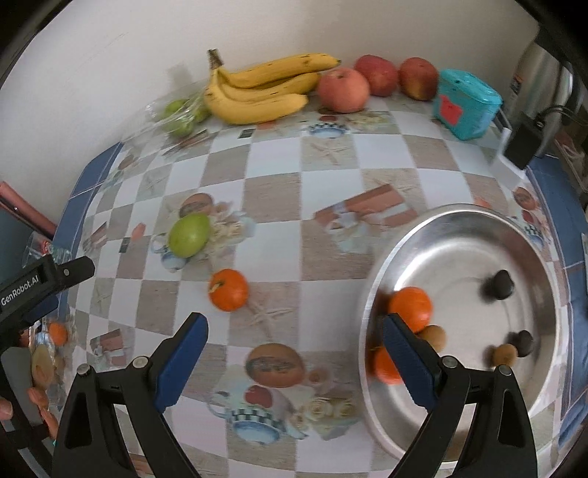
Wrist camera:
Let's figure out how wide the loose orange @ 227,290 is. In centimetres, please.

3.7 centimetres

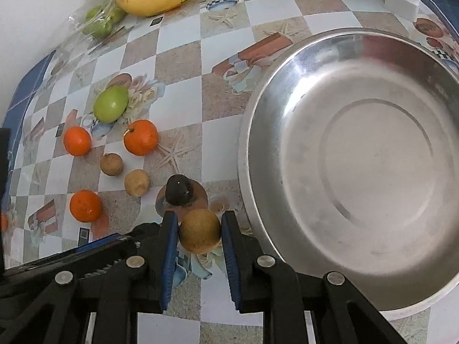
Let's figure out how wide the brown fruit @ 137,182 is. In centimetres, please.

2.6 centimetres

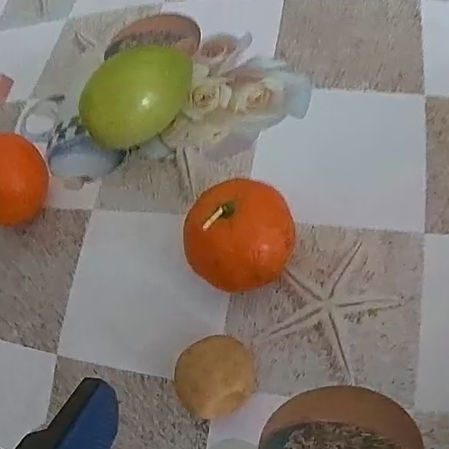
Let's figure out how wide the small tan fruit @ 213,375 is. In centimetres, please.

2.7 centimetres

